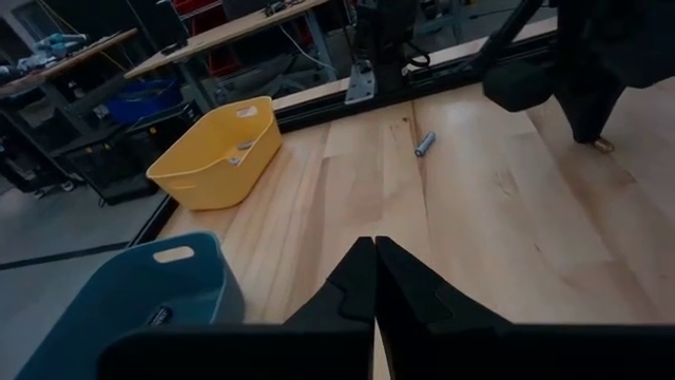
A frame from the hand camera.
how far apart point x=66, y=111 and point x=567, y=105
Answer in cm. roughly 357.9 centimeters
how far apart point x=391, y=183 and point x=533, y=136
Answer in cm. roughly 16.9 centimeters
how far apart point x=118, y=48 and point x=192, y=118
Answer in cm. roughly 209.1 centimeters
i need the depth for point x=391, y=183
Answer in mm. Close to 411 millimeters.
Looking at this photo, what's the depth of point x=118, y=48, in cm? It's about 353.1 centimeters away.
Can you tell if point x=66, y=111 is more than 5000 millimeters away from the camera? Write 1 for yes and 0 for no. 0
